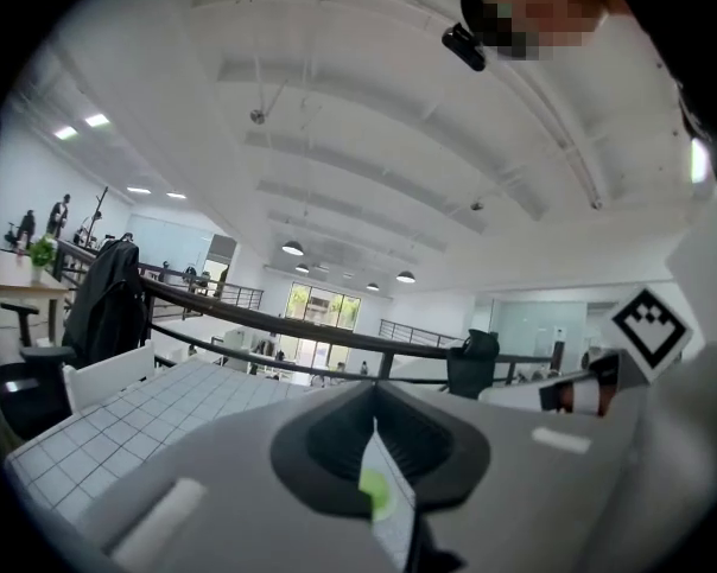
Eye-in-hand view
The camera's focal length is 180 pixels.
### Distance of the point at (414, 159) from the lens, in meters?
2.510 m

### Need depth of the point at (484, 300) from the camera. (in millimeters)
4246 mm

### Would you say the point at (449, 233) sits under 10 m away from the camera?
Yes

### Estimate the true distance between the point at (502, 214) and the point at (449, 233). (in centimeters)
141.0 cm

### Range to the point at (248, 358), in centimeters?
77.5 cm

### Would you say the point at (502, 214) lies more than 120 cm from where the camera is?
Yes

